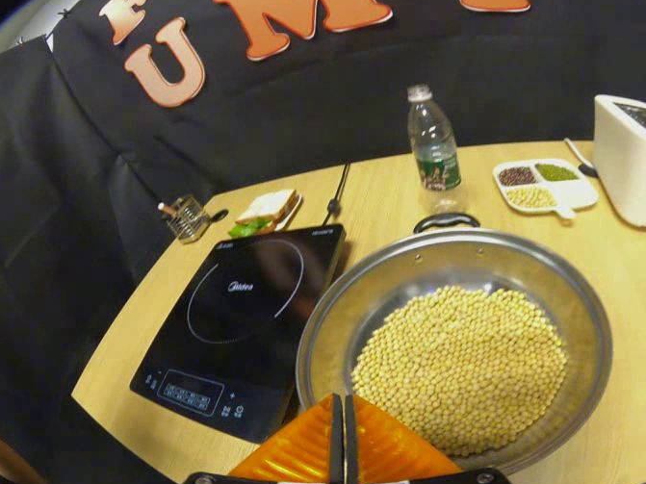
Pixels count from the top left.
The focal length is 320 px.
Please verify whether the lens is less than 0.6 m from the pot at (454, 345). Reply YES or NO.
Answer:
YES
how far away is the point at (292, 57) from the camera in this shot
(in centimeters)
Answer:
The depth is 60.0 cm.
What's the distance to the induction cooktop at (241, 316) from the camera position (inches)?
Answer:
The depth is 13.7 in.
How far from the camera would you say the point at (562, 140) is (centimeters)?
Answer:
Maybe 54.3 cm.
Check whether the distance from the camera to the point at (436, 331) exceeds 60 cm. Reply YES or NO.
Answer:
NO
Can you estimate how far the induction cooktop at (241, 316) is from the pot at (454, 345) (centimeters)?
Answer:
Close to 24.1 cm.
